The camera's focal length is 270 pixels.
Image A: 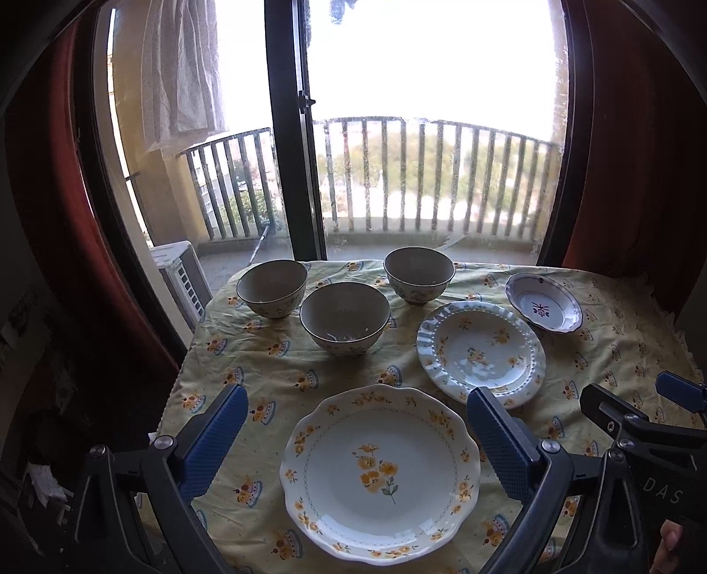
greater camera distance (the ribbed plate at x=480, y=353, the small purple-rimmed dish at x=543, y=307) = The small purple-rimmed dish.
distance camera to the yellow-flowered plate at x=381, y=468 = 27.3 centimeters.
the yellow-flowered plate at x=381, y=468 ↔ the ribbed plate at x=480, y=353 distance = 23.1 centimeters.
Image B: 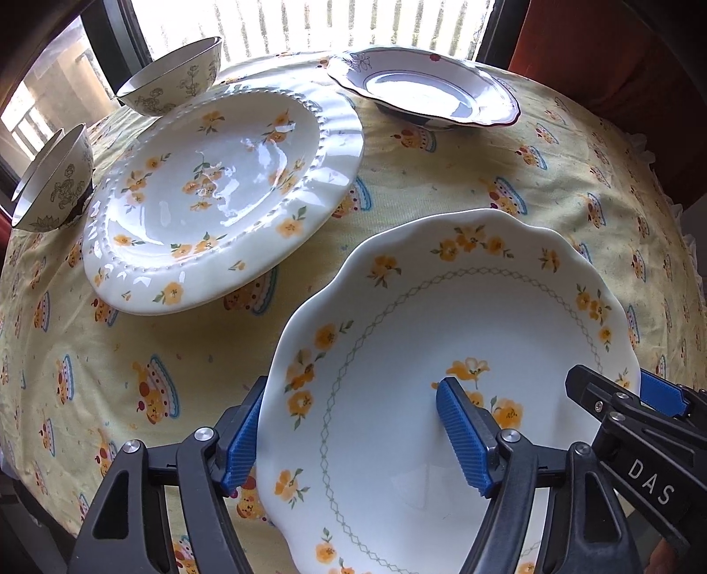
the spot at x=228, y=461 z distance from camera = 6.4 centimeters.
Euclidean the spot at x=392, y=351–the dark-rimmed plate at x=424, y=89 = 25.6 centimeters.
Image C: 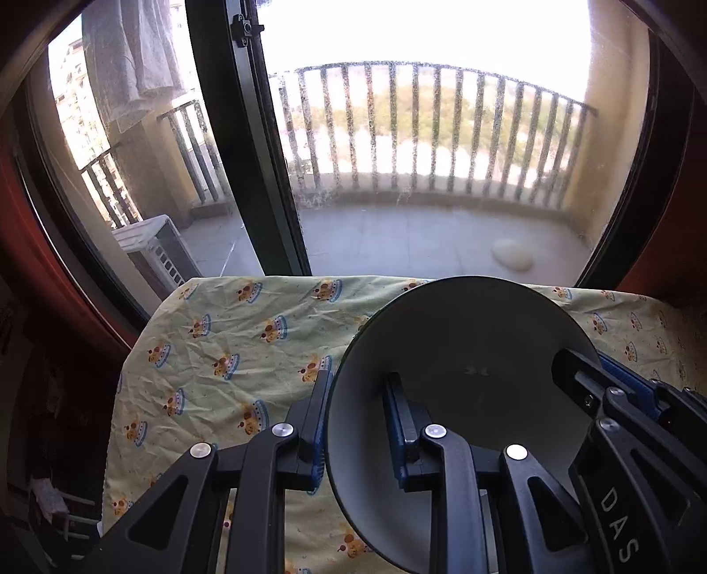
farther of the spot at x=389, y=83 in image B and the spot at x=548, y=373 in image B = The spot at x=389, y=83 in image B.
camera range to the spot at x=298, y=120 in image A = 50.7 centimeters.
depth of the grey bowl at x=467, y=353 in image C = 11.7 centimeters.
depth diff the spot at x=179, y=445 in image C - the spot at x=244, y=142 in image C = -10.0 centimeters.
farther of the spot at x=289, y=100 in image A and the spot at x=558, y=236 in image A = The spot at x=558, y=236 in image A.
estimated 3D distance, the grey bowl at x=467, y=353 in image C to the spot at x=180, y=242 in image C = 161.7 centimeters.
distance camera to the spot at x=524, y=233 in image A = 72.2 centimeters.
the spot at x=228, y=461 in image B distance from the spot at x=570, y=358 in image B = 17.4 centimeters.
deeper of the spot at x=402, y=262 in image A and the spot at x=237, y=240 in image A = The spot at x=237, y=240 in image A.
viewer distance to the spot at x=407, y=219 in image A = 74.5 centimeters.
